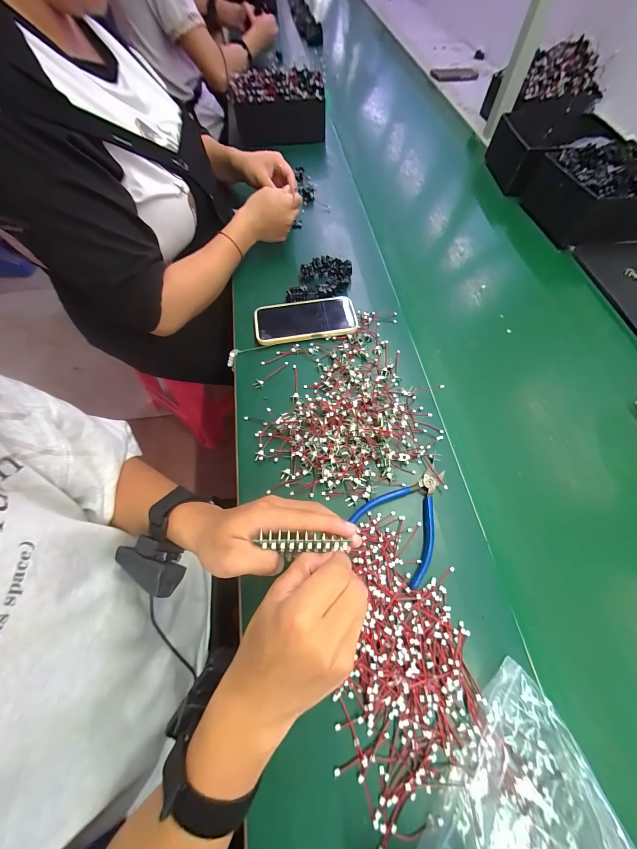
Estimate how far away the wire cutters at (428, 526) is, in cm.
36.5
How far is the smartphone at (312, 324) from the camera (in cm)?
50.6
